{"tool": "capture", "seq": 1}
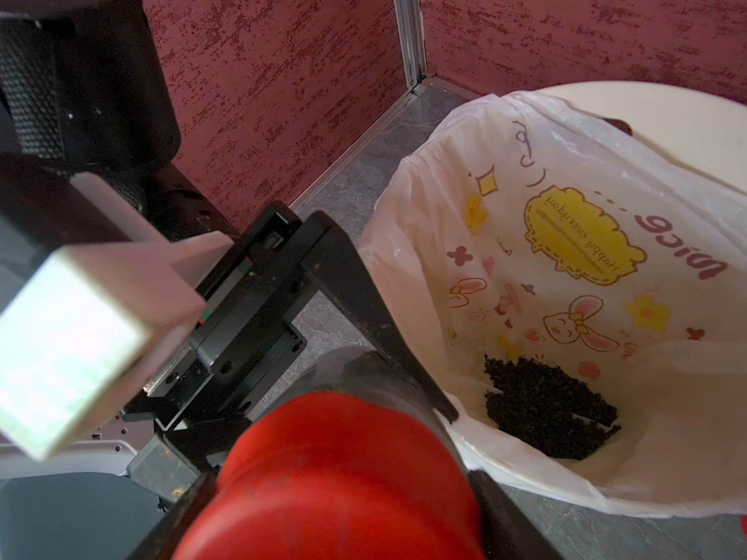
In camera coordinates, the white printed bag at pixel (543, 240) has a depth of 321 mm.
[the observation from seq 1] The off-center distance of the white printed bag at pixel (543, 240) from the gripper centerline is 190 mm right.
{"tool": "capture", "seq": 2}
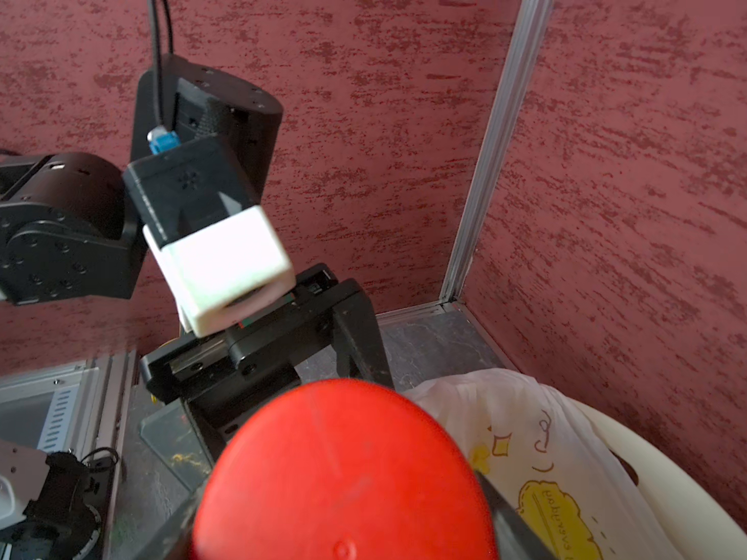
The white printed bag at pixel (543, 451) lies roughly 283 mm from the fingertips.
